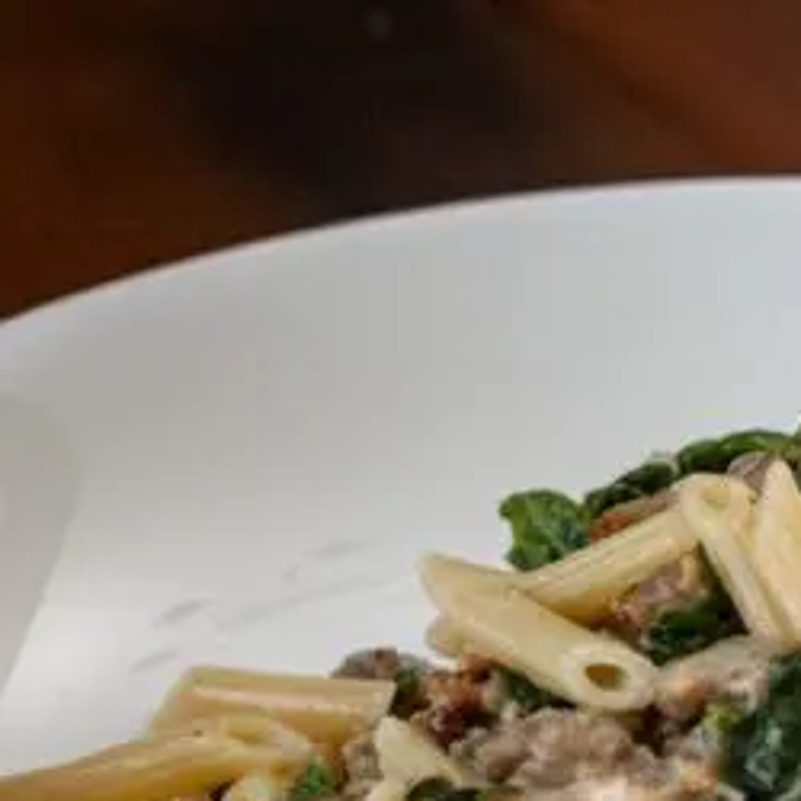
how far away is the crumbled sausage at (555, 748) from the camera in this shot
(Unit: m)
0.654 m
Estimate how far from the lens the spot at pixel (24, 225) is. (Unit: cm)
95.7 cm
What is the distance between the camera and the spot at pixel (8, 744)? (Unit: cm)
73.7 cm
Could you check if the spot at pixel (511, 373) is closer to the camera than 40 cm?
No
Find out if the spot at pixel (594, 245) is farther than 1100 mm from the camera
No
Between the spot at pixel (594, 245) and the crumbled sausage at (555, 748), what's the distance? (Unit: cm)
19.6 cm
